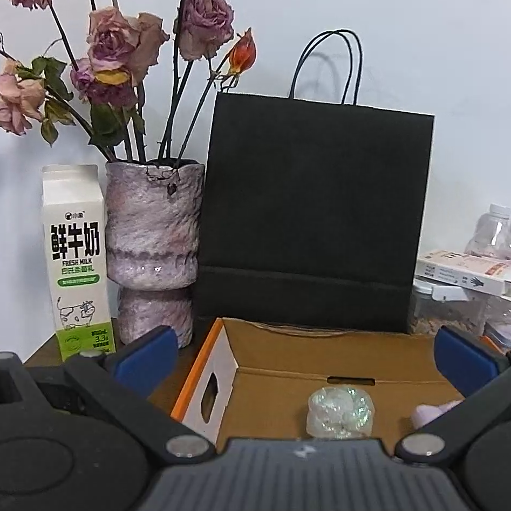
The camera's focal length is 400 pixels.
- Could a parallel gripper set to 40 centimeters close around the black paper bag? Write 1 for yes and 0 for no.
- 1
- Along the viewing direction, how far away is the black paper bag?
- approximately 45.2 centimeters
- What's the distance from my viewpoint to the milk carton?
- approximately 39.8 centimeters
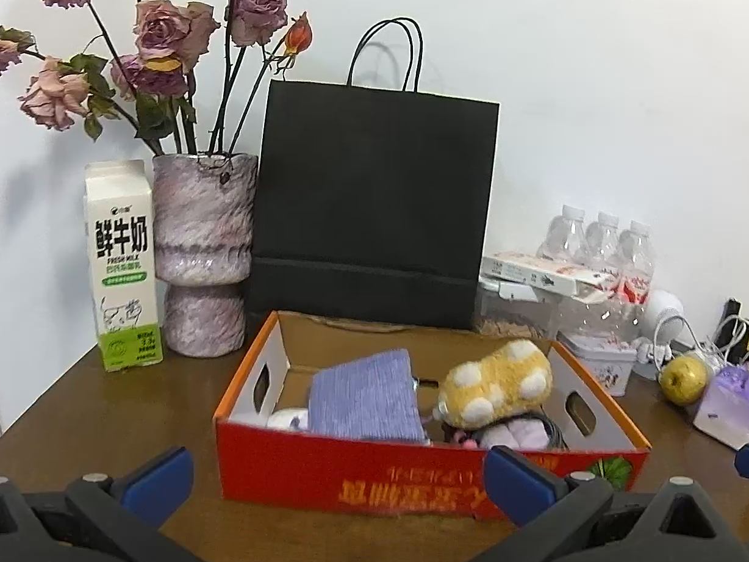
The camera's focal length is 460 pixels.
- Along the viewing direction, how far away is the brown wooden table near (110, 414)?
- approximately 40.2 centimeters
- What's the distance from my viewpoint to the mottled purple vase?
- approximately 47.7 centimeters
